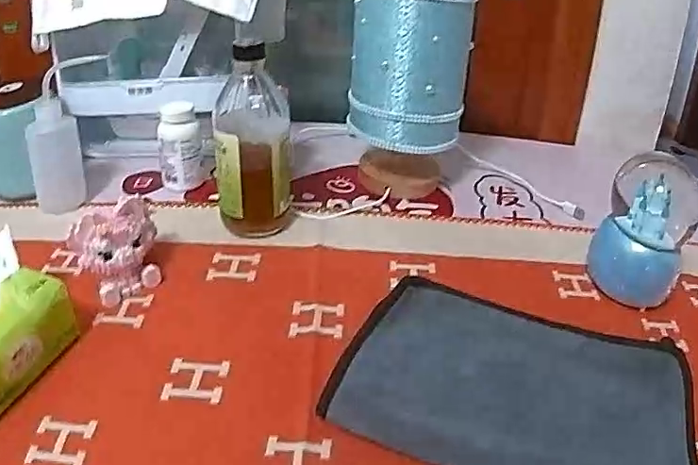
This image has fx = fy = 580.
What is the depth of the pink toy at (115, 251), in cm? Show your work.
Actual size ≈ 7.7 cm
Endpoints: (84, 270), (155, 227)
Size in pixels = √((155 − 84)² + (270 − 227)²) = 83 px
Depth = focal length × actual size / size in pixels = 580 × 7.7 / 83 = 53.8 cm
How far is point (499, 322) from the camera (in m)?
0.485
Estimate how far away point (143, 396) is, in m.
0.439
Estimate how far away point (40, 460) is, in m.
0.391
